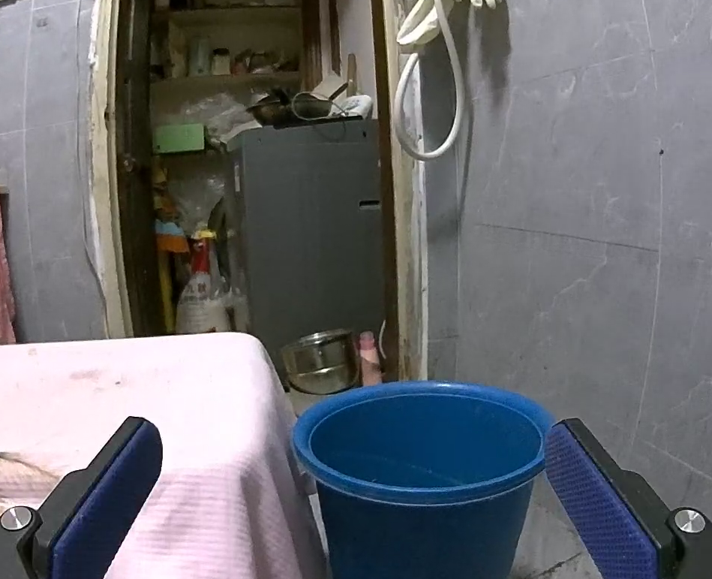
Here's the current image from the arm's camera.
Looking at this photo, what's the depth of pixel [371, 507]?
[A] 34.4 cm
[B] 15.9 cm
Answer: [A] 34.4 cm
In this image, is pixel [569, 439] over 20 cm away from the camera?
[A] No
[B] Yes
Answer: [A] No
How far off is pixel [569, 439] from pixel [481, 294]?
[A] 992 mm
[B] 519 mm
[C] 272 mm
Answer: [A] 992 mm
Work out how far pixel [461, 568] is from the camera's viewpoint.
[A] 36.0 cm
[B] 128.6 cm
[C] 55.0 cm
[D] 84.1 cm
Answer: [A] 36.0 cm
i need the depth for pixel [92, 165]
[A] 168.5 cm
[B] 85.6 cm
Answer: [B] 85.6 cm
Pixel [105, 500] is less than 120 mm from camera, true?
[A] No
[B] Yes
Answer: [B] Yes
